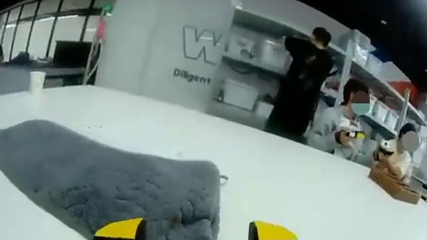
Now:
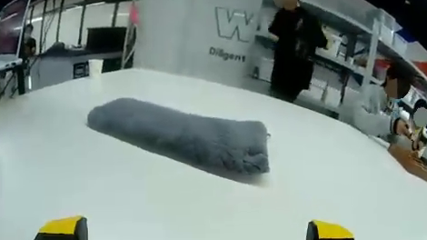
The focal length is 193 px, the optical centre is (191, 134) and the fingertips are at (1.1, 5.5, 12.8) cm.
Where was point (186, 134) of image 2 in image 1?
[84, 183]
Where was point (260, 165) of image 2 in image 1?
out of view
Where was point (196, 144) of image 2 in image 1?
[90, 202]
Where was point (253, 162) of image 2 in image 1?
out of view
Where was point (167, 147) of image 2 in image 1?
[54, 203]
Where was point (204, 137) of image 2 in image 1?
[109, 191]
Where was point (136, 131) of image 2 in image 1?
[25, 170]
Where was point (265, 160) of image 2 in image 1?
out of view
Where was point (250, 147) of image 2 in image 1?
[184, 210]
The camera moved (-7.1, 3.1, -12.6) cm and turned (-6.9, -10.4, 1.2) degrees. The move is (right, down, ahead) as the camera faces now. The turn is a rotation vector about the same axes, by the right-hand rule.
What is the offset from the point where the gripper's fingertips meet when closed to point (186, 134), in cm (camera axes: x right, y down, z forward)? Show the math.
Match in image 1: (84, 183)
Lens distortion: too large to triangulate
Depth ≈ 34.2 cm
Right of the camera = (x - centre x) × depth / focal length = (186 - 191) × 34.2 / 193 = -0.9 cm
Down from the camera = (y - centre y) × depth / focal length = (134 - 134) × 34.2 / 193 = 0.0 cm
From the fingertips = (right, down, depth) - fingertips = (-0.9, 0.0, 34.2) - (1.1, 5.5, 12.8) = (-2.0, -5.5, 21.4) cm
Between the fingers? no
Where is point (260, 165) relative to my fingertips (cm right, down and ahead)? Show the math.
Match in image 1: out of view, so can't triangulate
Depth ≈ 29.0 cm
Right of the camera ≈ 10.9 cm
Down from the camera ≈ 4.8 cm
From the fingertips = (right, down, depth) - fingertips = (10.9, 4.8, 29.0) - (1.1, 5.5, 12.8) = (9.8, -0.7, 16.2) cm
Between the fingers? no
